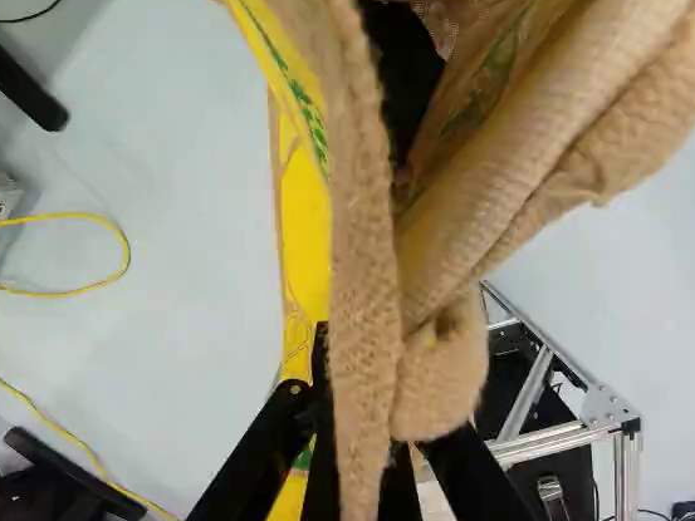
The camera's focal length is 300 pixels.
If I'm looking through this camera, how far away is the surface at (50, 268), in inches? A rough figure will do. 35 in
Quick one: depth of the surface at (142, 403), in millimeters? 1046 mm
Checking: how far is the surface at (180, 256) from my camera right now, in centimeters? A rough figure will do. 88 cm
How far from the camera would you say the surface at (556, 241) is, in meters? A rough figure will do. 0.83 m
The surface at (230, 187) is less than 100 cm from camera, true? yep
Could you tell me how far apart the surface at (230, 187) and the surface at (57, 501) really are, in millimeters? 1304 mm
